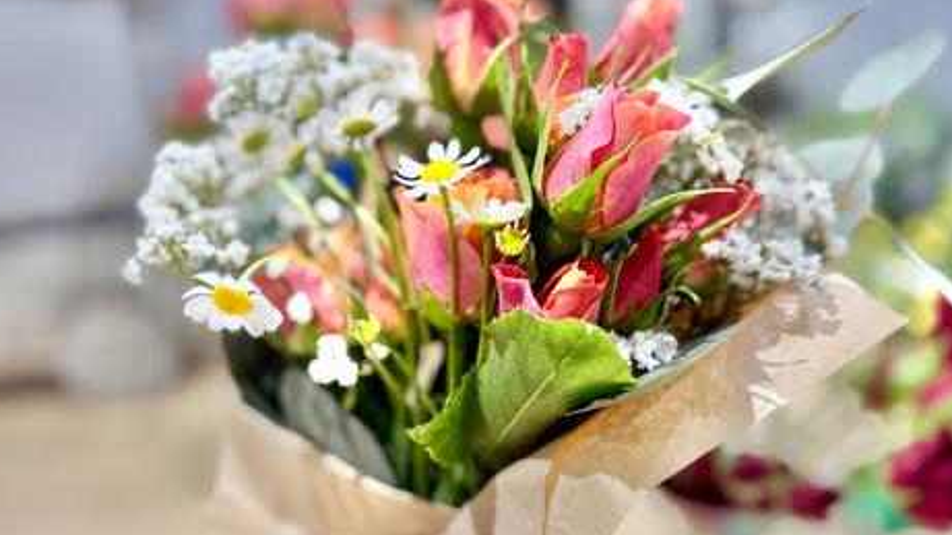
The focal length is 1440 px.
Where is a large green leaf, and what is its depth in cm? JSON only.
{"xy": [523, 389], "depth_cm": 36.9}
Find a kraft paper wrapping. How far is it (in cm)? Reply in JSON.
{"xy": [542, 492], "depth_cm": 38.4}
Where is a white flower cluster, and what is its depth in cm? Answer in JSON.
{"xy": [306, 100], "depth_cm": 40.7}
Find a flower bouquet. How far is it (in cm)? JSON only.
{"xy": [473, 323], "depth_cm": 39.8}
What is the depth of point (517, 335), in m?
0.356
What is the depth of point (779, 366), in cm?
38.2
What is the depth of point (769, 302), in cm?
39.9
